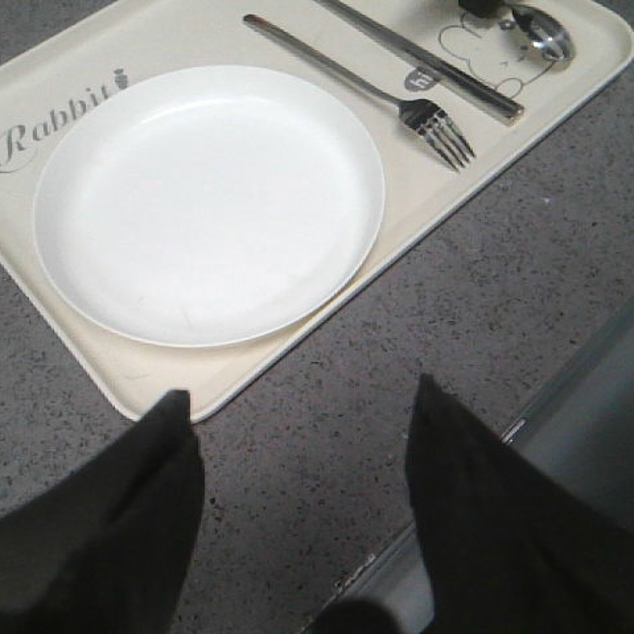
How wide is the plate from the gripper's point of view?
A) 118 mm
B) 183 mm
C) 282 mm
B
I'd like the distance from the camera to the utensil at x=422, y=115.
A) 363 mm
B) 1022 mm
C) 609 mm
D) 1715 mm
A
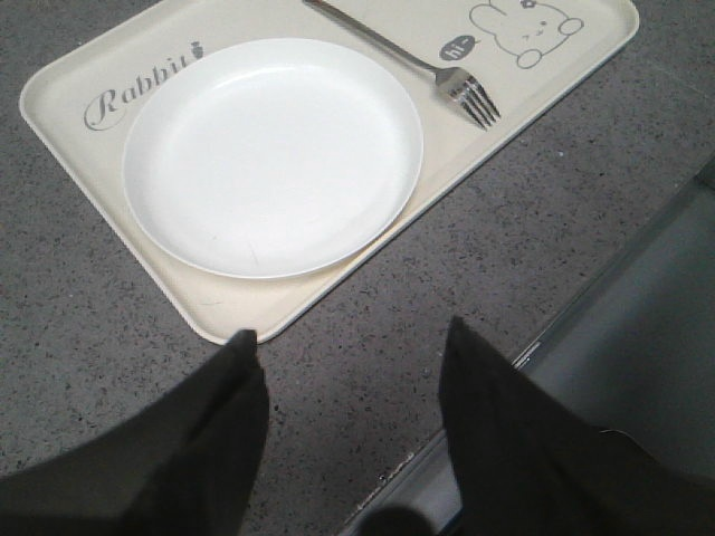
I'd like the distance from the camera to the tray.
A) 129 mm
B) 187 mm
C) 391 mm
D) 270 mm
C
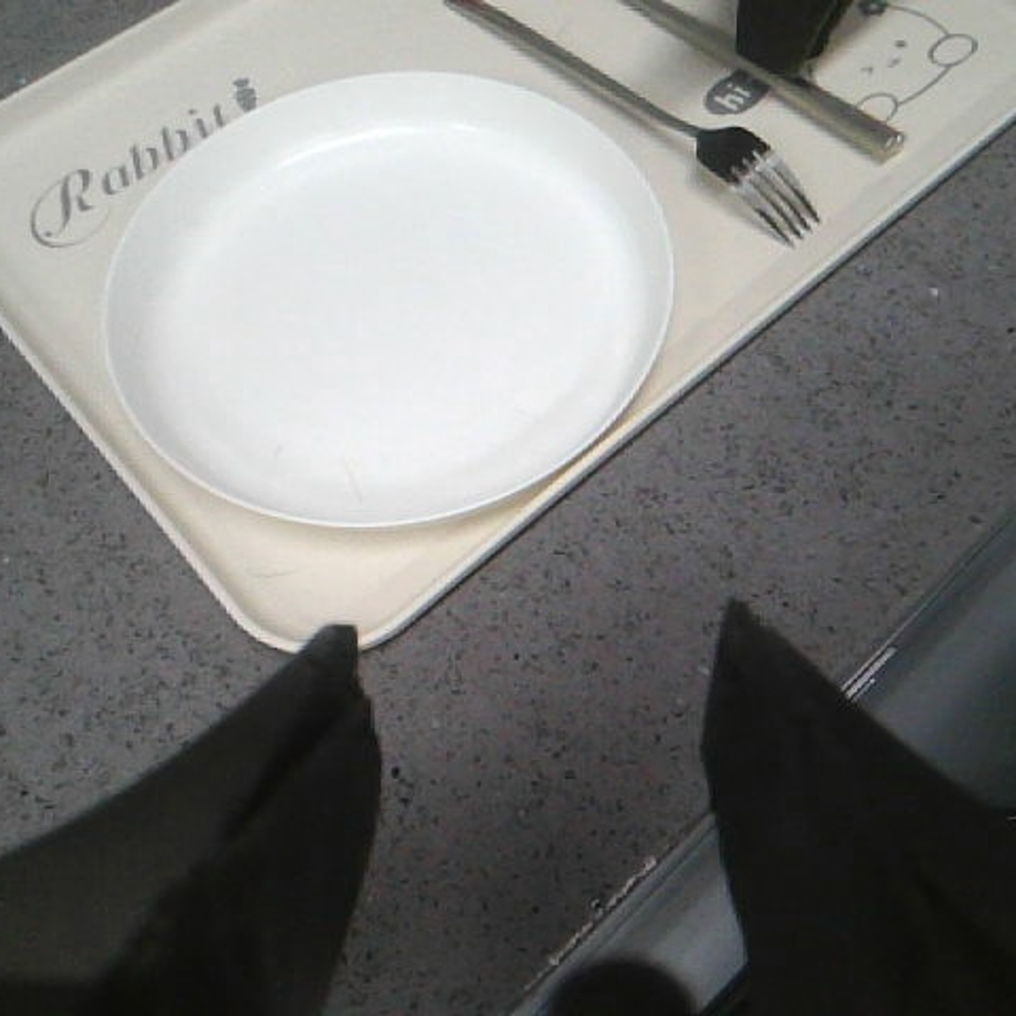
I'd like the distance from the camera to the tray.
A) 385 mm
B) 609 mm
A
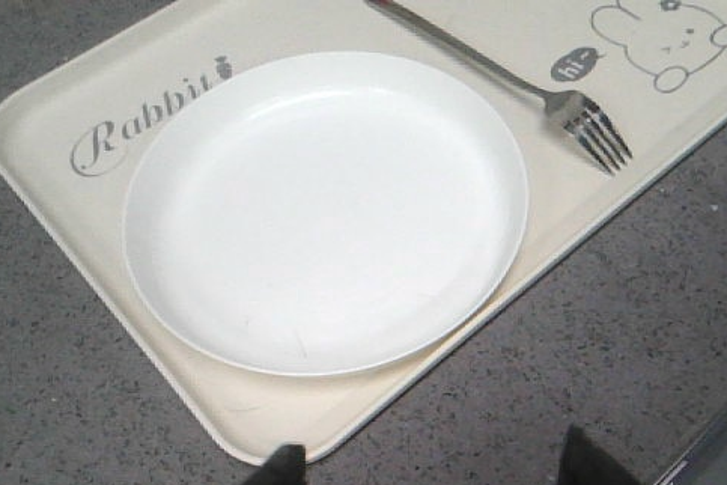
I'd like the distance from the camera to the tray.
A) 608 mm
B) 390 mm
B
